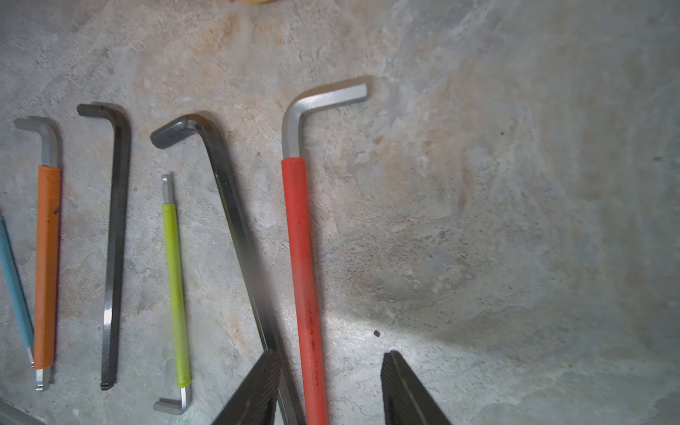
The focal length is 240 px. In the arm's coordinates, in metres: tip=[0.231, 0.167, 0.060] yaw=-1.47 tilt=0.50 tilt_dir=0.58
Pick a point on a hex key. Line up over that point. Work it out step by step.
Hex key: at (97, 111)
Where the gripper would land: (353, 309)
Offset right in the image ~ -0.183 m
Offset up in the image ~ 0.121 m
Image right, in the arm's axes = (cos(yaw), sin(yaw)) = (cos(-1.47), sin(-1.47)) = (0.101, -0.995)
Image up, in the arm's axes = (-sin(yaw), cos(yaw)) = (0.995, 0.101)
Move = offset right * image right + offset up * image up = -0.183 * (0.101, -0.995) + 0.121 * (0.995, 0.101) = (0.102, 0.194) m
Goal = tip + move = (0.231, 0.167) + (0.102, 0.194) = (0.333, 0.361) m
Distance to move = sqrt(0.102**2 + 0.194**2) = 0.219 m
Already lined up (within 0.02 m)? 0.219 >= 0.02, so no
